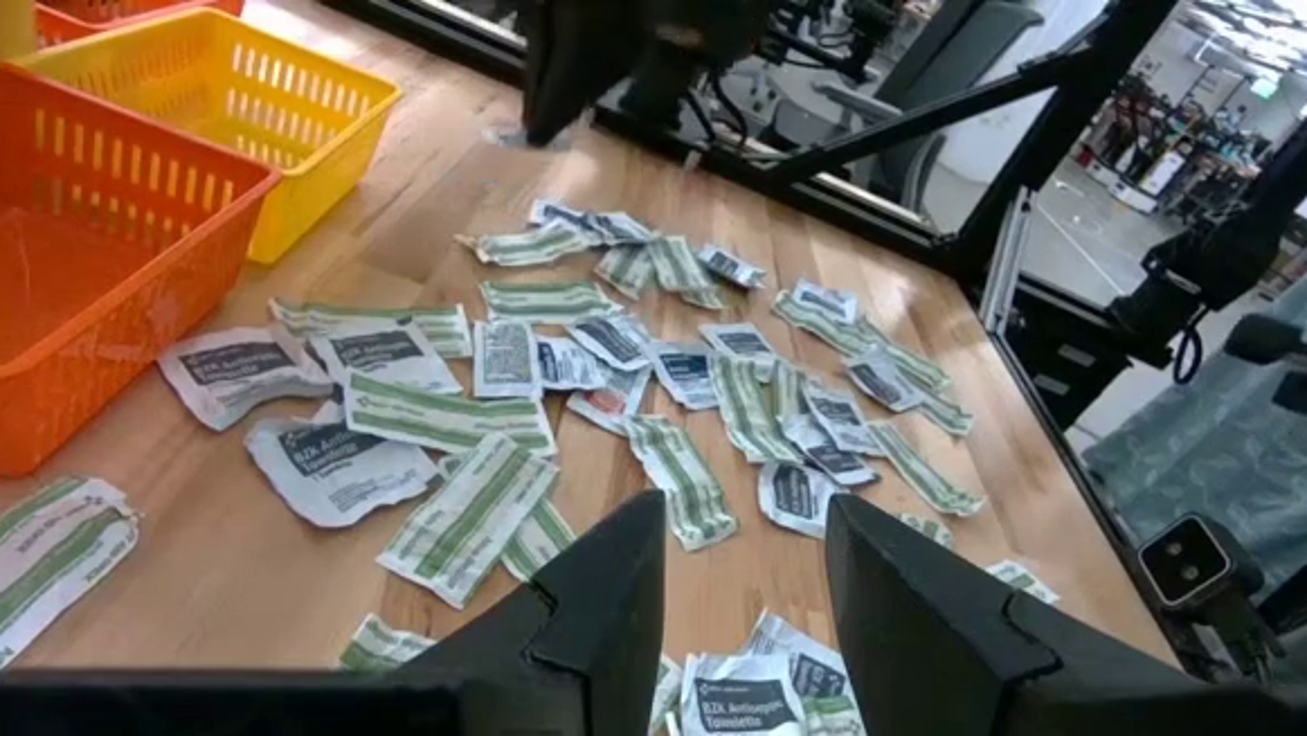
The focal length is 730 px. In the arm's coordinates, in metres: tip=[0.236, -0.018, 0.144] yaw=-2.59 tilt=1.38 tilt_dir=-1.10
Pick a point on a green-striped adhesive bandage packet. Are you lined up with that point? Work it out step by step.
Green-striped adhesive bandage packet: at (442, 552)
Where the gripper would land if it went straight down: below the picture
Gap right in the picture ≈ -0.049 m
Gap up in the picture ≈ 0.116 m
Picture right, in the arm's axes = (cos(yaw), sin(yaw)) = (cos(-2.59), sin(-2.59)) = (-0.852, -0.524)
Picture up, in the arm's axes = (-sin(yaw), cos(yaw)) = (0.524, -0.852)
Move = gap right × picture right + gap up × picture up = -0.049 × (-0.852, -0.524) + 0.116 × (0.524, -0.852) = (0.103, -0.073) m
Goal = tip + move = (0.236, -0.018) + (0.103, -0.073) = (0.339, -0.091) m
Length of the move = √(0.103² + (-0.073)²) = 0.126 m
Lined up (within 0.02 m)? 0.126 ≥ 0.02, so no
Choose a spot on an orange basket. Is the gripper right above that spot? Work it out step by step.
Orange basket: at (106, 203)
Where the gripper would land if it went straight down: below the picture
Gap right in the picture ≈ -0.235 m
Gap up in the picture ≈ 0.225 m
Picture right, in the arm's axes = (cos(yaw), sin(yaw)) = (cos(-2.59), sin(-2.59)) = (-0.852, -0.524)
Picture up, in the arm's axes = (-sin(yaw), cos(yaw)) = (0.524, -0.852)
Move = gap right × picture right + gap up × picture up = -0.235 × (-0.852, -0.524) + 0.225 × (0.524, -0.852) = (0.318, -0.069) m
Goal = tip + move = (0.236, -0.018) + (0.318, -0.069) = (0.554, -0.087) m
Length of the move = √(0.318² + (-0.069)²) = 0.325 m
Lined up (within 0.02 m)? 0.325 ≥ 0.02, so no
